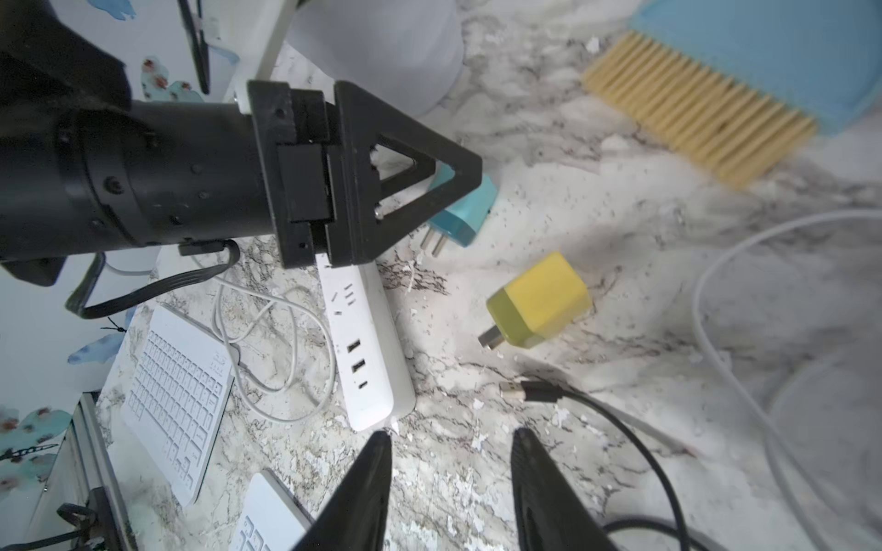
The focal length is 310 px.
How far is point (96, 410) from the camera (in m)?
0.49
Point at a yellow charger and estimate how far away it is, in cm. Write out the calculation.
Position in the image: (539, 301)
Edges: (482, 345), (578, 275)
Apparent span = sqrt((578 - 482)^2 + (345 - 275)^2) = 119 px
Actual span: about 6.0 cm
Distance = focal length * actual span / apparent span = 310 * 6.0 / 119 = 15.6 cm
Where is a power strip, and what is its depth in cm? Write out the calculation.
Position in the image: (362, 344)
Edges: (332, 344), (396, 330)
Apparent span = sqrt((396 - 332)^2 + (344 - 330)^2) = 66 px
Actual span: about 4.9 cm
Distance = focal length * actual span / apparent span = 310 * 4.9 / 66 = 23.0 cm
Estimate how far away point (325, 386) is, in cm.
25.9
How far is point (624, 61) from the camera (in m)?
0.19
